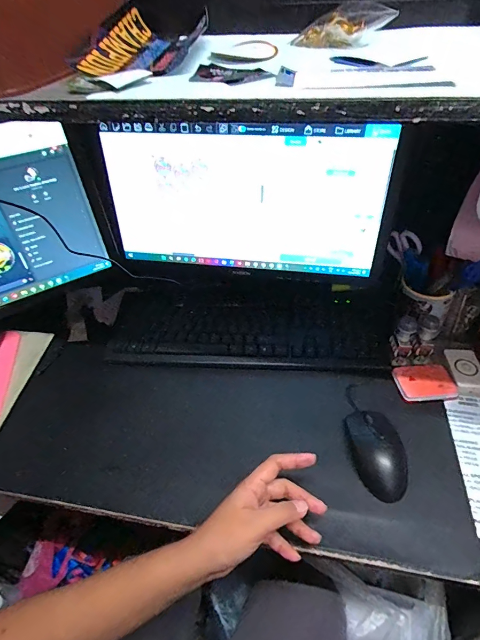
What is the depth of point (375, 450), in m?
0.45
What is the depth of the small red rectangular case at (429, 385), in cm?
55.4
